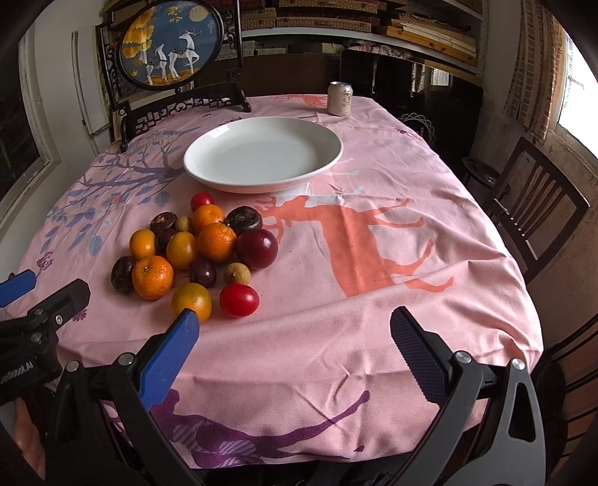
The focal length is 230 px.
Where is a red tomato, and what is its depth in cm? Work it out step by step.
Pixel: (239, 301)
Edge pixels: (239, 283), (239, 317)
Size in the image = 317 - 283 = 34 px
Real size ≈ 2.8 cm
Distance from the camera = focal length · real size / size in the image = 230 · 2.8 / 34 = 18.9 cm
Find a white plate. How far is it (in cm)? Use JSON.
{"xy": [260, 154], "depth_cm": 36.5}
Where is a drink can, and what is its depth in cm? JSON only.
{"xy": [339, 92], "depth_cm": 48.2}
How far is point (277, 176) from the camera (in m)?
0.320
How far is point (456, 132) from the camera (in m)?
1.071
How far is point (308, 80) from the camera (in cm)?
104.0
